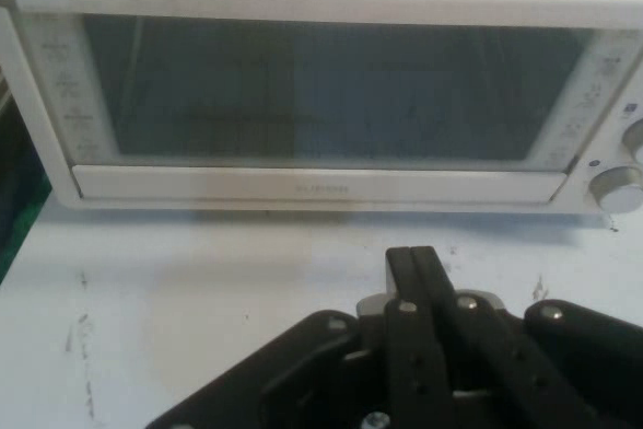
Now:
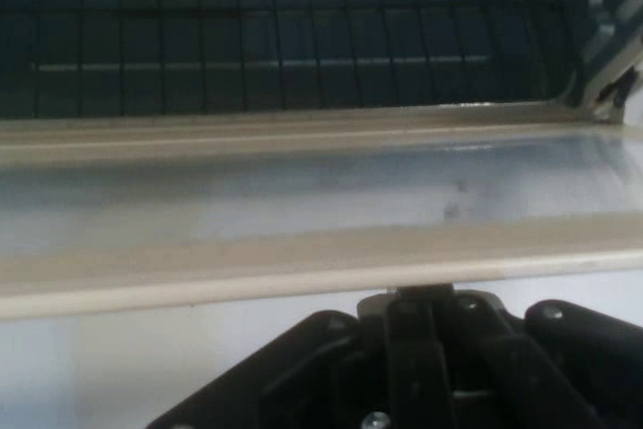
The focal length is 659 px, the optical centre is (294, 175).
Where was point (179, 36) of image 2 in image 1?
[251, 134]
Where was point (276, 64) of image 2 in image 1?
[316, 154]
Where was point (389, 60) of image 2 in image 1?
[399, 155]
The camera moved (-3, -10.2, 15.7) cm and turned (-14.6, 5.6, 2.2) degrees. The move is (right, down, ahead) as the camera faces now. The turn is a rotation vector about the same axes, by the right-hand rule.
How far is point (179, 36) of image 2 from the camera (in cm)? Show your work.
Same point in image 1: (251, 134)
Lens distortion: small
With the camera's turn undone = (251, 134) rotated by (14.6, -5.6, -2.2) degrees = (176, -40)
Shift in y = -40 - 36 = -76 px
Pixels from centre = -40 - 175 = -215 px
Depth = (focal length · move down - pixels from centre · move ahead) / shift = (659 · (-10.2) - (-215) · 15.7) / (-76) = (-6721.8 - (-3375.5)) / (-76) = -3346.3 / (-76) = 44.0 cm
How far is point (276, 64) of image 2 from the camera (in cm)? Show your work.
Same point in image 1: (316, 154)
Lens distortion: small
With the camera's turn undone = (316, 154) rotated by (14.6, -5.6, -2.2) degrees = (247, -19)
Shift in y = -19 - 64 = -83 px
Pixels from centre = -19 - 175 = -194 px
Depth = (focal length · move down - pixels from centre · move ahead) / shift = (659 · (-10.2) - (-194) · 15.7) / (-83) = (-6721.8 - (-3045.8)) / (-83) = -3676 / (-83) = 44.3 cm
